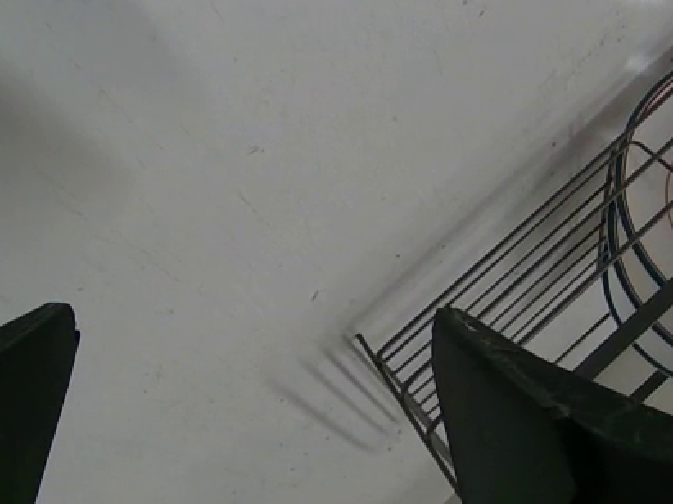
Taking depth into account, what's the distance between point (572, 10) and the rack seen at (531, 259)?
22.5 centimeters
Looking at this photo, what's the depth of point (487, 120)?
34.3 centimeters
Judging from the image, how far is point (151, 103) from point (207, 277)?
9.5 centimeters
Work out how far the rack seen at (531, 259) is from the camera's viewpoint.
51.3 centimeters
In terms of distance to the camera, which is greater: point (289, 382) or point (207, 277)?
point (289, 382)
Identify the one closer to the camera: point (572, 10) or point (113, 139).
point (113, 139)
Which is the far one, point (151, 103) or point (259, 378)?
point (259, 378)
